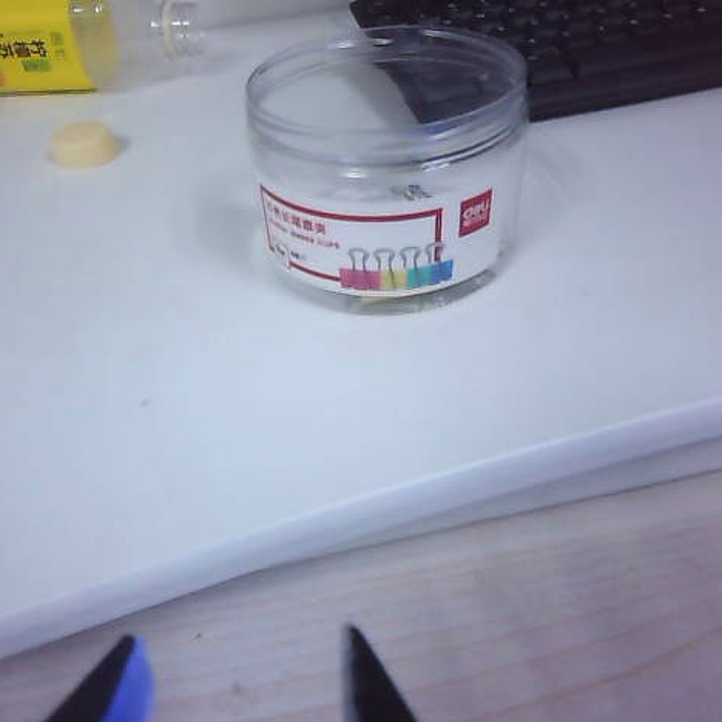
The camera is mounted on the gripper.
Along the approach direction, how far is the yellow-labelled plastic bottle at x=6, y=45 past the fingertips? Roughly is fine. 0.41 meters
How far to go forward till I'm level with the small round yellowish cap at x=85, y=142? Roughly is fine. 0.32 meters
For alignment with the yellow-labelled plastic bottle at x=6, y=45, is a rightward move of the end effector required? no
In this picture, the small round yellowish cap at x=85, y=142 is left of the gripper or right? left
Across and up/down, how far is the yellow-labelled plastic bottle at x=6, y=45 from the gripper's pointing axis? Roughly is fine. left: 0.18 meters, up: 0.05 meters
